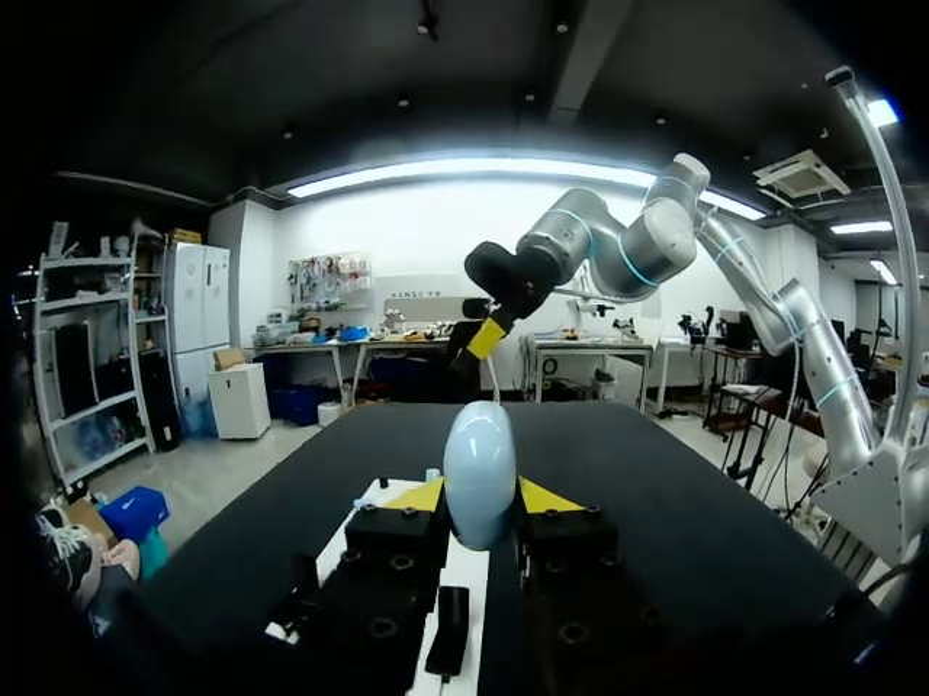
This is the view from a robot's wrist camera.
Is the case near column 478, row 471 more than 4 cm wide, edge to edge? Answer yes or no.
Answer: No
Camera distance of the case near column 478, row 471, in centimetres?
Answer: 9.1
